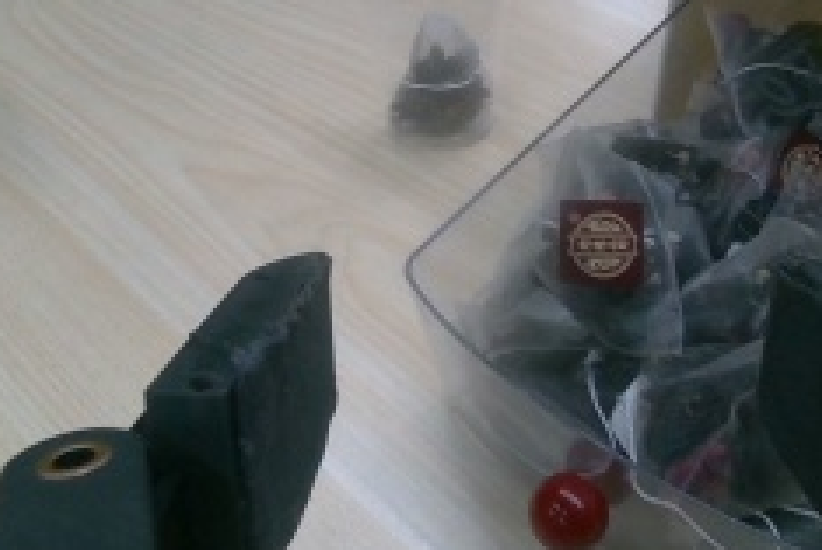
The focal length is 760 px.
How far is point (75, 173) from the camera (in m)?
0.31
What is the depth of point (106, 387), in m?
0.23
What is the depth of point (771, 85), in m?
0.22
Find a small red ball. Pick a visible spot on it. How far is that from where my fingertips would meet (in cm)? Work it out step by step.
Where the fingertips would meet: pixel (537, 310), depth ≈ 11.2 cm
Small red ball: pixel (568, 506), depth ≈ 16.2 cm
Forward = object depth − fingertip depth = 16.2 − 11.2 = 5.0 cm
Right of the fingertips ≈ 1.1 cm
Down from the fingertips ≈ 4.6 cm
Distance = √(forward² + right² + down²) = √(5.0² + 1.1² + 4.6²) = 6.9 cm
